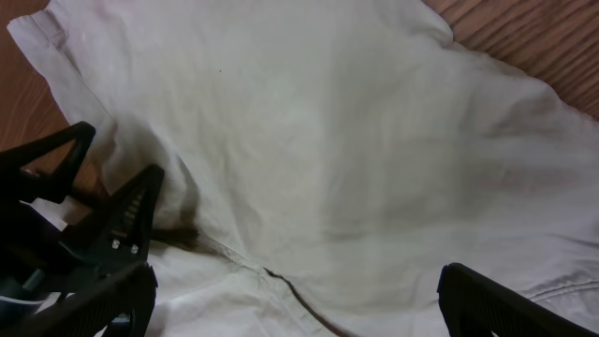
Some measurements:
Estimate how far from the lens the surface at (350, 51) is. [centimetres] 21.3 centimetres
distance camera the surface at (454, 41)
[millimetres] 193 millimetres
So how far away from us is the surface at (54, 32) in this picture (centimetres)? 29.2 centimetres
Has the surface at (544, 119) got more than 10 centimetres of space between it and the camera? yes
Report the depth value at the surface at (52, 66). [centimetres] 30.0 centimetres
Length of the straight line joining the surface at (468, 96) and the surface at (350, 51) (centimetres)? 8.4 centimetres
